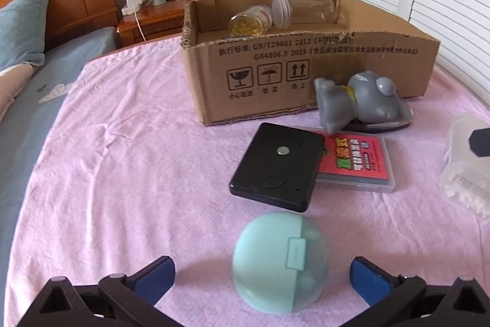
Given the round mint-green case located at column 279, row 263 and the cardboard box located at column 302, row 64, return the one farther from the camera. The cardboard box.
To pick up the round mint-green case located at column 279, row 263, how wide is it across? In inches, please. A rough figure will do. 2 in.
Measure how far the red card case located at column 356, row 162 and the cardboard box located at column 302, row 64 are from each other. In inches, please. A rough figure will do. 4 in.
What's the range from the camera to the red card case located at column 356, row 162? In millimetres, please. 188 mm.
